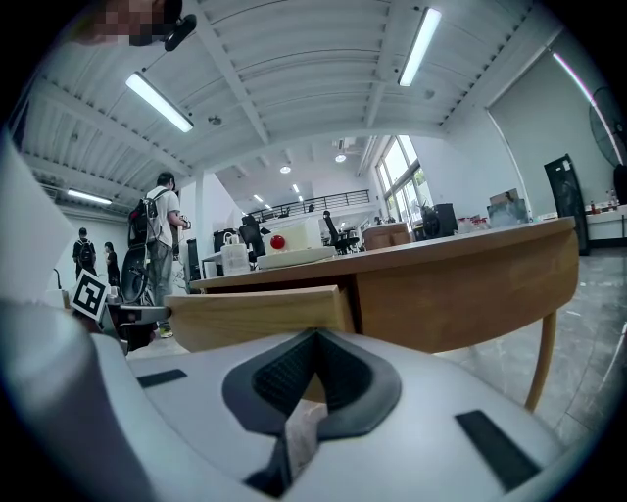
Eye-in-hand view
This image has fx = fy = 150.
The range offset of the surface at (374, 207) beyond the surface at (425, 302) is 6.14 m.
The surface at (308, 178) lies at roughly 6.13 m from the camera.
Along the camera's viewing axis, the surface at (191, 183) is 2.64 m out.
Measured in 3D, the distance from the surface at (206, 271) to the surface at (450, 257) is 2.99 m.
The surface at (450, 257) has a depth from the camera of 0.11 m.
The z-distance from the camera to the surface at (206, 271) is 2.25 m.
